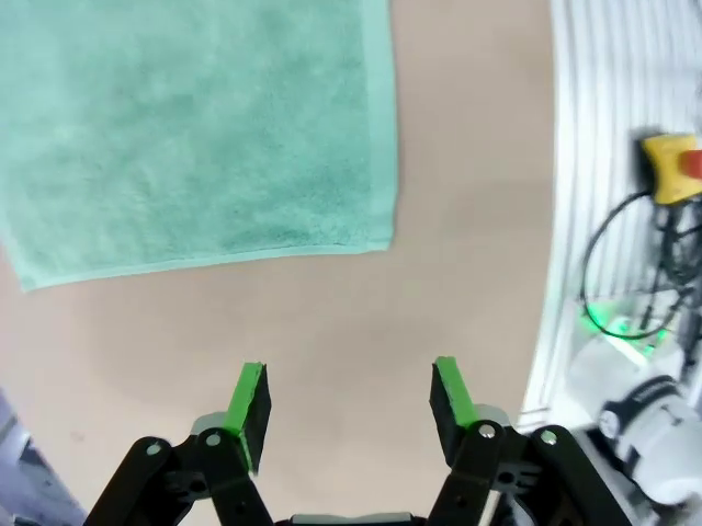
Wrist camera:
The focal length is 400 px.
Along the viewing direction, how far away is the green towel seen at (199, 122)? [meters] 0.24 meters, roughly.
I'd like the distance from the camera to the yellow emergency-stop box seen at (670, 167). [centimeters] Maybe 35 centimeters.
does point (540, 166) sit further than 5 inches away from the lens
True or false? True
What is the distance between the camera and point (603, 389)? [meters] 0.44 meters.
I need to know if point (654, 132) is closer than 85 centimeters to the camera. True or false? True
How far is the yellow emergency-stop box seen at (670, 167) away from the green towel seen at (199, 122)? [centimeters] I get 49 centimeters.
